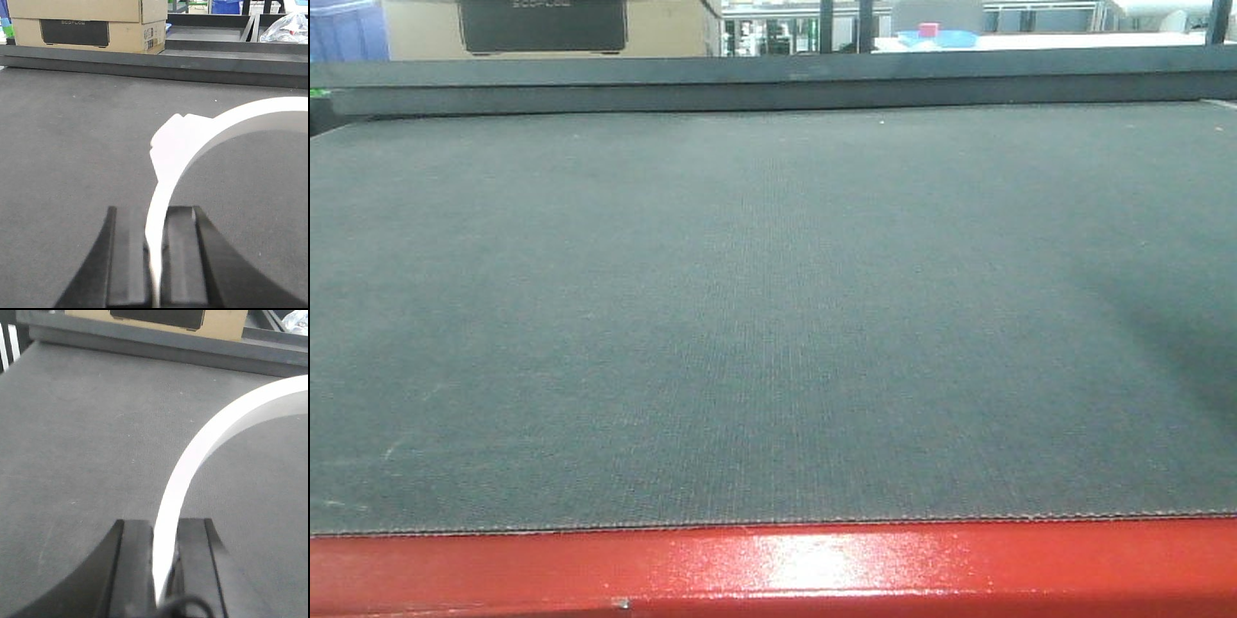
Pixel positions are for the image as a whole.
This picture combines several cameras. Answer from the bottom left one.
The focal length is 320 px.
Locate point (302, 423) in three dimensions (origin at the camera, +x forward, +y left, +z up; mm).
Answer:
(695, -325, 89)

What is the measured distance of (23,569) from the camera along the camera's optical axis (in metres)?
0.372

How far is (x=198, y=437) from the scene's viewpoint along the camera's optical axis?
0.139 meters

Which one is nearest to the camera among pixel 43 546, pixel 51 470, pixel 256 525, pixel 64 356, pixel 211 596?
pixel 211 596

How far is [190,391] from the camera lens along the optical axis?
751mm

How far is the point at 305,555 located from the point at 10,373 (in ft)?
2.249

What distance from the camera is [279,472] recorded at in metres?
0.555

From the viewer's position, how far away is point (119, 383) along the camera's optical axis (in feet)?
2.429

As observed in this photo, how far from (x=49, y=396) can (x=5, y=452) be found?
194 mm

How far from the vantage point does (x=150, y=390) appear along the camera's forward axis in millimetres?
729

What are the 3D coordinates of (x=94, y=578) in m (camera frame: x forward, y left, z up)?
(0.081, 0.015, -0.028)

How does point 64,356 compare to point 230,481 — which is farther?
point 64,356

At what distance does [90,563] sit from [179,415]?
1.949 ft

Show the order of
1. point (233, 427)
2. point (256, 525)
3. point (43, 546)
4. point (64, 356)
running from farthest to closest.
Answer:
point (64, 356)
point (256, 525)
point (43, 546)
point (233, 427)

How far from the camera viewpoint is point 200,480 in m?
0.517

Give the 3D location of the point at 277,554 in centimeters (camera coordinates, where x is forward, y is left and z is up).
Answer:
(42.4, -16.1, -11.8)

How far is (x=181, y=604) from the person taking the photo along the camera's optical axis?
0.249 feet

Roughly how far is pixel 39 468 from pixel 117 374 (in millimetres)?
367

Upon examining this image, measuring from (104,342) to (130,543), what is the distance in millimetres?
836

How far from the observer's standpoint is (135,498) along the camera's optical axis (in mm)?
471

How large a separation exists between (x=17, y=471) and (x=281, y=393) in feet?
1.432

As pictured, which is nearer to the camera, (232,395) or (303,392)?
(303,392)

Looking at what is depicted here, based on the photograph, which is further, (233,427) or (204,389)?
(204,389)
